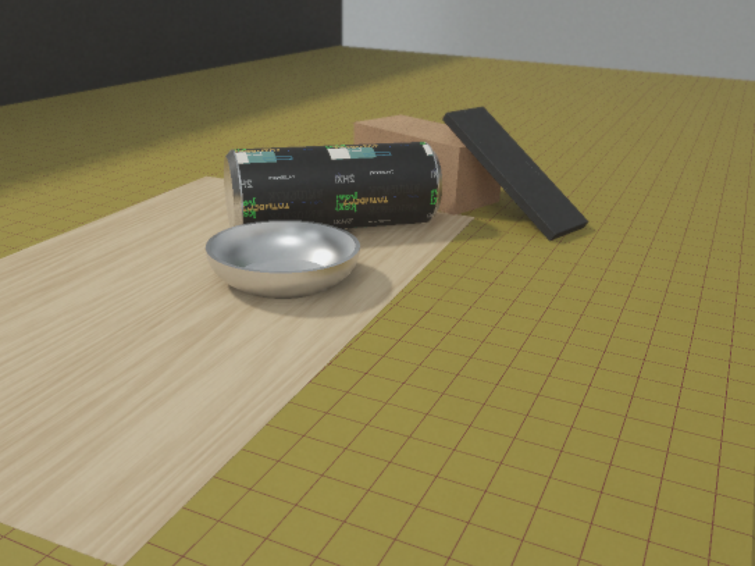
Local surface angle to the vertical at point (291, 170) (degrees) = 43
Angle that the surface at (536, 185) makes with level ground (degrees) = 32
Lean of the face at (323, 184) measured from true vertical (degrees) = 22
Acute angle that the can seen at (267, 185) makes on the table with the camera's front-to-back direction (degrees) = 72
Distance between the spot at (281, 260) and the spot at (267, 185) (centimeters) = 4.9
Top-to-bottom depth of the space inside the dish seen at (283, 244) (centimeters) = 1.9
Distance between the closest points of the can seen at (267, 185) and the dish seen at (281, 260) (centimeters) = 1.4
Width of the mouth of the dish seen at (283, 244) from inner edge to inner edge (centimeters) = 7.8
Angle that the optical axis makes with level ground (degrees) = 23
